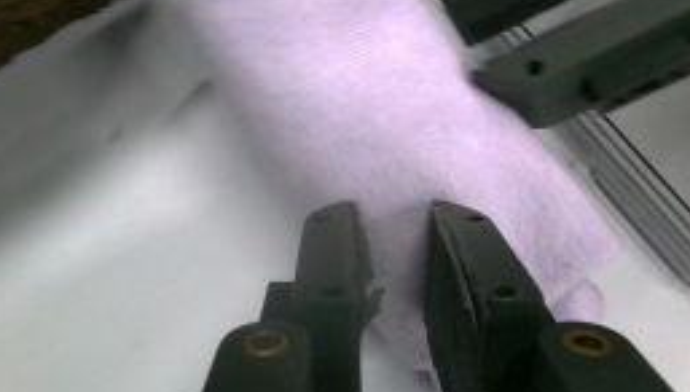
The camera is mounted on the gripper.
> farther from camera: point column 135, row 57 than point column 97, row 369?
yes
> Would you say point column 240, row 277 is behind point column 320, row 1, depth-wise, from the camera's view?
yes
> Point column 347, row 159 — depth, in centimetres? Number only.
9.5
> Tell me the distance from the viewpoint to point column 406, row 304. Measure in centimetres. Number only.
10.1
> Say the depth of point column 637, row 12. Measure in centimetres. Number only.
9.9
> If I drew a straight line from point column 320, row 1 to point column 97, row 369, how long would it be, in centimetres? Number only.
8.0
